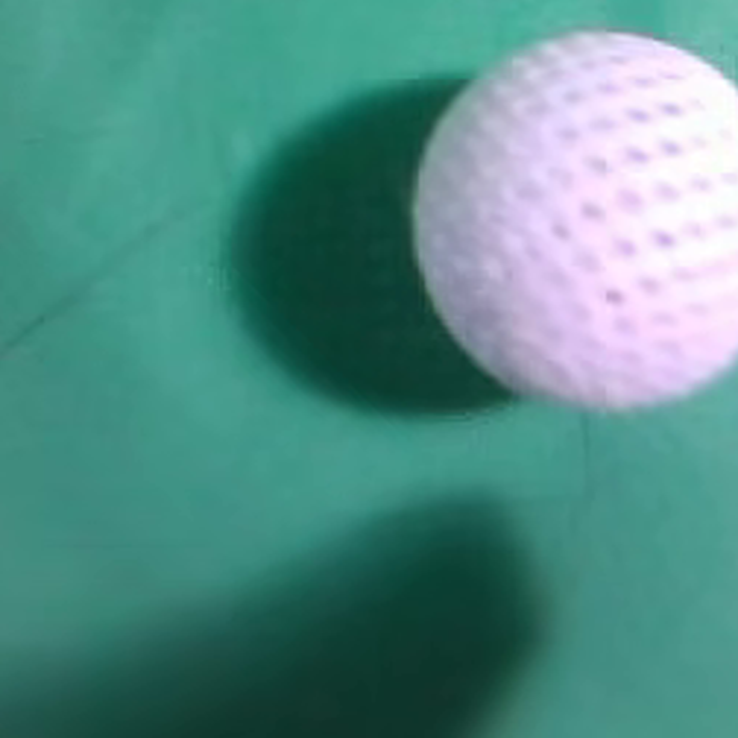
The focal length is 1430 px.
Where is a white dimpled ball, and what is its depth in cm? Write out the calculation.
Position in the image: (604, 203)
Opposite edges: (604, 33), (604, 408)
Size in pixels = 408 - 33 = 375 px
True size ≈ 3.8 cm
Distance from the camera = focal length · true size / size in pixels = 1430 · 3.8 / 375 = 14.5 cm
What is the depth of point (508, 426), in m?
0.179
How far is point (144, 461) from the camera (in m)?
0.181
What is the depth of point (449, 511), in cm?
17.9
